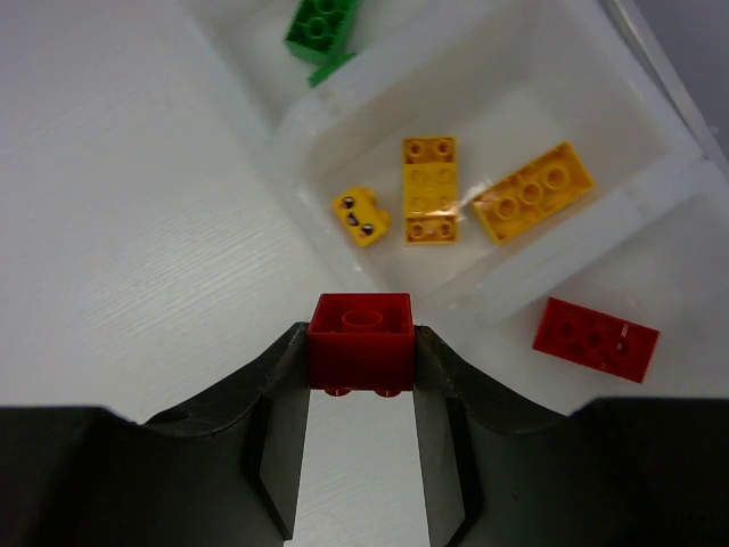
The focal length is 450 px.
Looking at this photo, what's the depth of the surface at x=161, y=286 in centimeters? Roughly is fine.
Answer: 30 centimeters
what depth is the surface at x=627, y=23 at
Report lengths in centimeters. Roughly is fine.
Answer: 29 centimeters
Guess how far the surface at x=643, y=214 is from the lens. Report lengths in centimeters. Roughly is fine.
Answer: 20 centimeters
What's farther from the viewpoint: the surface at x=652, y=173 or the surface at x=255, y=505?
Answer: the surface at x=652, y=173
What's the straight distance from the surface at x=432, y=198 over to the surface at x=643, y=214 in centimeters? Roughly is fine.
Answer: 11 centimeters
